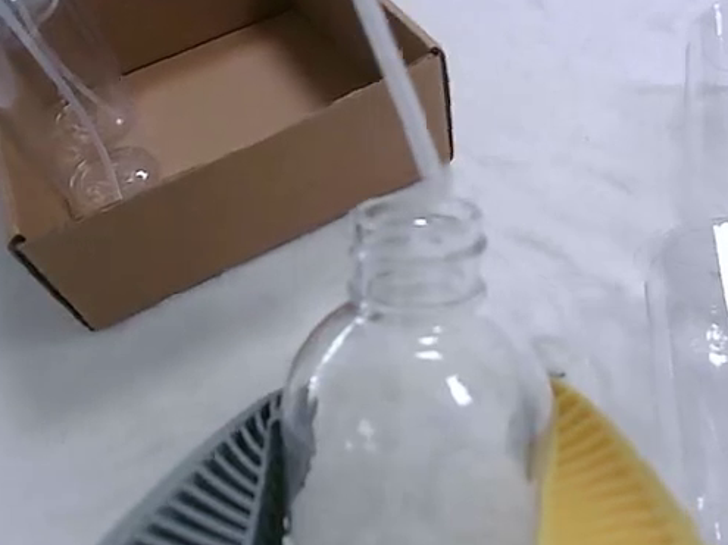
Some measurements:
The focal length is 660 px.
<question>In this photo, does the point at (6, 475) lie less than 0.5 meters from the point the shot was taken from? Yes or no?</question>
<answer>Yes.</answer>
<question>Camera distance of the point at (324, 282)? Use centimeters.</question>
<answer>~26.0 centimeters.</answer>
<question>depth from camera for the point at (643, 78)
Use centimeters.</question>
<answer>~28.9 centimeters.</answer>
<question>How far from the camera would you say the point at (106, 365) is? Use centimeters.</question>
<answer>~25.0 centimeters.</answer>
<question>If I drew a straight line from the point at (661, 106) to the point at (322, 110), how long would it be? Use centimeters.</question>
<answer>~14.7 centimeters.</answer>
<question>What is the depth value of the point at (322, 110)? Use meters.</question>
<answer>~0.234 meters.</answer>
